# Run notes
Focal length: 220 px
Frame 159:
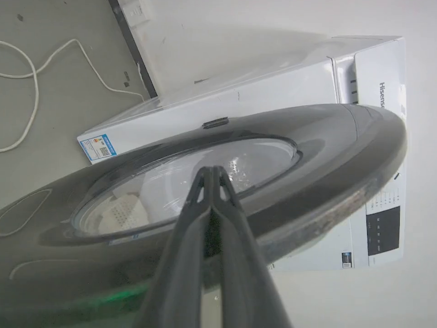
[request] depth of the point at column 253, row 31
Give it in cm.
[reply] Approximately 93.7 centimetres.
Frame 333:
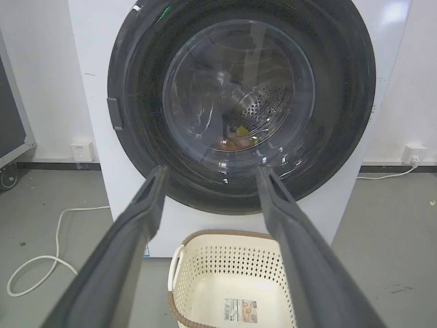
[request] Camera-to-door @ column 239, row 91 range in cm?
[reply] Approximately 47.7 centimetres.
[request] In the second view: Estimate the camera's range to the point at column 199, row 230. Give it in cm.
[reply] Approximately 61.3 centimetres.
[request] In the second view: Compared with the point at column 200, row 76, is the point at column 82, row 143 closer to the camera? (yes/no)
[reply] No.
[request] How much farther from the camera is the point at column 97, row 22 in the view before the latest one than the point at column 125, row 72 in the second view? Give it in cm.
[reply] 44.3 centimetres.
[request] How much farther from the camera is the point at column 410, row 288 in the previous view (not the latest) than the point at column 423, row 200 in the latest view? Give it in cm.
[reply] 21.6 centimetres.
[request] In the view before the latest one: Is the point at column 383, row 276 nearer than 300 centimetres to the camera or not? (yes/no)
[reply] Yes.
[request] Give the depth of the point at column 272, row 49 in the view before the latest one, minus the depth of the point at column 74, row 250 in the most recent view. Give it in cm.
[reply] 22.9 centimetres.
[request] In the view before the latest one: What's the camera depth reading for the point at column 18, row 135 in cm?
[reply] Approximately 53.9 centimetres.
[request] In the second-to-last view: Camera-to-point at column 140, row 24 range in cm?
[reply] Approximately 103.2 centimetres.
